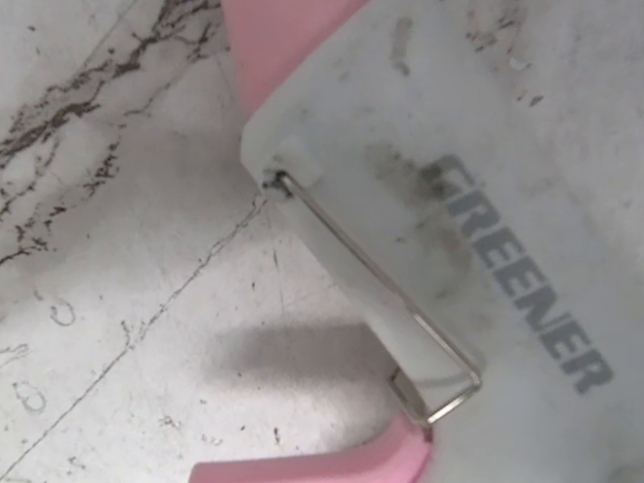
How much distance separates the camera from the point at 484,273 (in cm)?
10.7

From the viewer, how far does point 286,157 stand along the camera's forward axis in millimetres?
107

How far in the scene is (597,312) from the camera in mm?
111

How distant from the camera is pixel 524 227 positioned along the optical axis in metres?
0.11

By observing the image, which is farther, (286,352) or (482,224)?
(286,352)

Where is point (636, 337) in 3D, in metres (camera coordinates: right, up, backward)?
(0.051, -0.016, -0.113)

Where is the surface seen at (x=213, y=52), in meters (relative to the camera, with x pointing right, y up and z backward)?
(-0.024, 0.037, -0.145)

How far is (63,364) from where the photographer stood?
15.0cm

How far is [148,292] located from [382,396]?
59 mm

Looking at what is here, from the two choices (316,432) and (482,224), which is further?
(316,432)

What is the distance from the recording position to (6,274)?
14.7 cm

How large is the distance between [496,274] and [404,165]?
0.02 m

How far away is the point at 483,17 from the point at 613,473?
8.8cm

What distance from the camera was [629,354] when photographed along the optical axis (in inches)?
4.41

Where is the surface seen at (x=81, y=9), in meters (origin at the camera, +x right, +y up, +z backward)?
(-0.053, 0.046, -0.143)

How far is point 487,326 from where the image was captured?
0.11 meters

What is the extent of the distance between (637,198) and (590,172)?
1.2 cm

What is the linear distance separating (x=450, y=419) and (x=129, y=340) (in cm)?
7.7

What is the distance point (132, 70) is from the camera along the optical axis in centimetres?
14.5

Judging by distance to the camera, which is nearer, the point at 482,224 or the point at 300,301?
the point at 482,224

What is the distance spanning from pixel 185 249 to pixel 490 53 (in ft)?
0.25
